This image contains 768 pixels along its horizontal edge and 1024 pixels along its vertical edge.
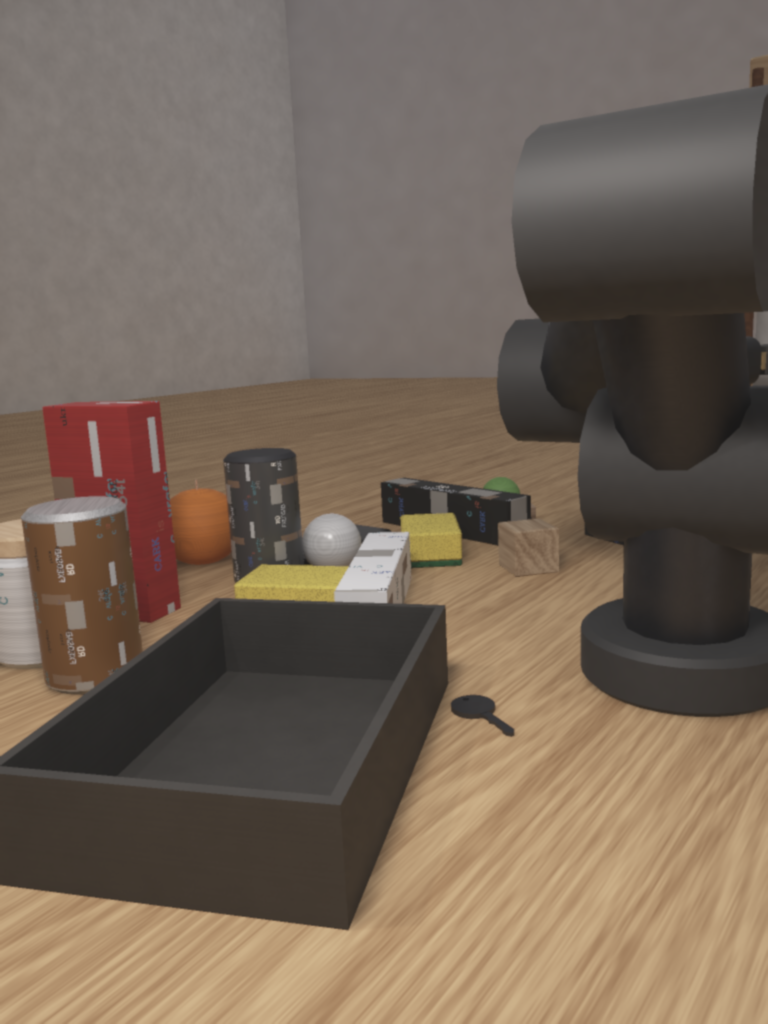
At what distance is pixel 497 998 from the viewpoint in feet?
0.95

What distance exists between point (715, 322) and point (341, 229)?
3747 millimetres

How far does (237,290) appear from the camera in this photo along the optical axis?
3781 millimetres

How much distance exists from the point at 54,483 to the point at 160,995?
0.49 m

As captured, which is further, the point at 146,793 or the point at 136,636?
the point at 136,636

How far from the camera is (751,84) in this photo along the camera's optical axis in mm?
2148

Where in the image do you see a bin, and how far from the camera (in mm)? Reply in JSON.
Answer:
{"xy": [239, 729], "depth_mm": 492}

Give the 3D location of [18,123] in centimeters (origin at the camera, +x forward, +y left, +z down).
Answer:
(289.4, 125.1, -133.0)

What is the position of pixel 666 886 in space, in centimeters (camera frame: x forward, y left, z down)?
(34.3, -11.5, 15.2)

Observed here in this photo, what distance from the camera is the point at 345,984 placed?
300 mm

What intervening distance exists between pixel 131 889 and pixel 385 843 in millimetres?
110

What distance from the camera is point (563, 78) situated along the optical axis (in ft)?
10.51

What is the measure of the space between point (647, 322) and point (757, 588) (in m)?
0.38

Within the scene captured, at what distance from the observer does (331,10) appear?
3.73m

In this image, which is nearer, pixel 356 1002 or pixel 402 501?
pixel 356 1002

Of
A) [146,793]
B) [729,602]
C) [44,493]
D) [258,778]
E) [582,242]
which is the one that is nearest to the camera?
[146,793]

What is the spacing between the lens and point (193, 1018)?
0.29 meters

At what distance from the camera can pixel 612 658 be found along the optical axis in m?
0.51
